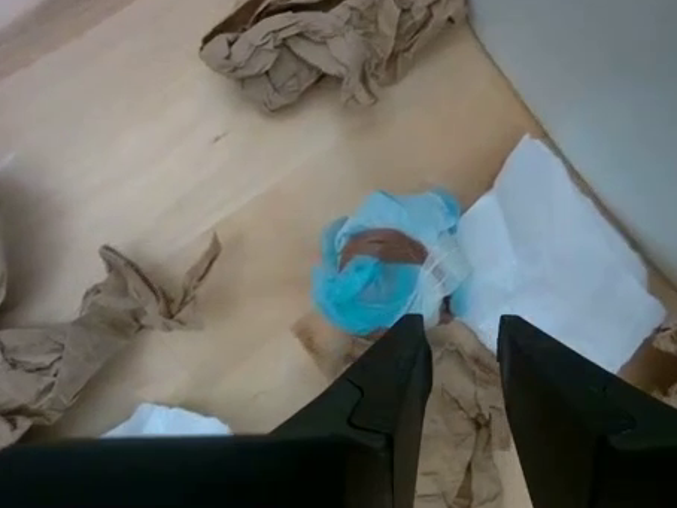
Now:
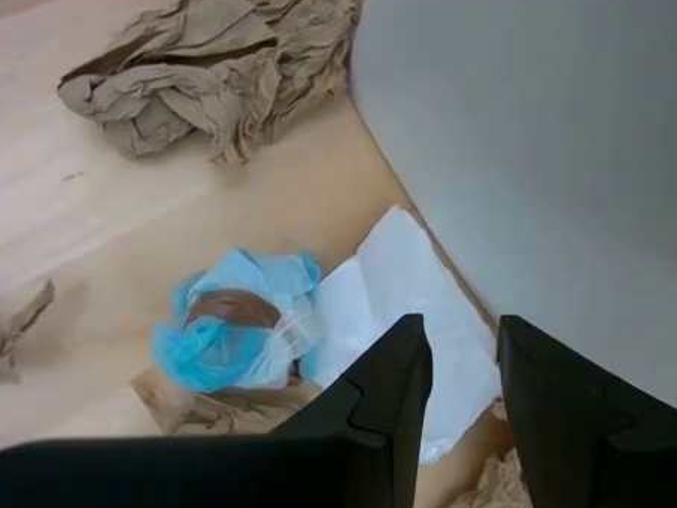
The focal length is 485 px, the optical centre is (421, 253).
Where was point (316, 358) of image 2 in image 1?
[466, 294]
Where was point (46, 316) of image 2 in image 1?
[218, 266]
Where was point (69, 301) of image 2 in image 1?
[234, 252]
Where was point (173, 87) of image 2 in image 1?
[300, 34]
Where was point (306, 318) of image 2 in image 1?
[452, 254]
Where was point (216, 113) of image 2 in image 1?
[343, 55]
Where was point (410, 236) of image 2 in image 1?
[545, 165]
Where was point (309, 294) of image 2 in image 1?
[452, 230]
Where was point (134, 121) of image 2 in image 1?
[268, 74]
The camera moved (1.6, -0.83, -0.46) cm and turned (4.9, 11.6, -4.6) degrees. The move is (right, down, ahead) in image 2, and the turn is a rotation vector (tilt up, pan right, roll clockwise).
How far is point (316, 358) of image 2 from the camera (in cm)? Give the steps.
In image 1: (466, 294)
Lens distortion: small
Without the rotation = (466, 294) rotated by (-4.9, -11.6, 4.6) degrees = (362, 336)
Shift in x = 362 - 316 = 46 px
Pixels from centre = 362 - 421 = -59 px
Depth = (focal length × move right - pixels from centre × move ahead) / shift = (485 × 1.6 - (-59) × (-0.46)) / 46 = (776 - 27.14) / 46 = 748.86 / 46 = 16.3 cm
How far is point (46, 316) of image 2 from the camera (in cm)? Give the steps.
In image 1: (218, 266)
Lens distortion: small
Without the rotation = (218, 266) rotated by (-4.9, -11.6, 4.6) degrees = (86, 289)
Shift in x = 86 - 46 = 40 px
Pixels from centre = 86 - 421 = -335 px
Depth = (focal length × move right - pixels from centre × move ahead) / shift = (485 × 1.6 - (-335) × (-0.46)) / 40 = (776 - 154.1) / 40 = 621.9 / 40 = 15.5 cm
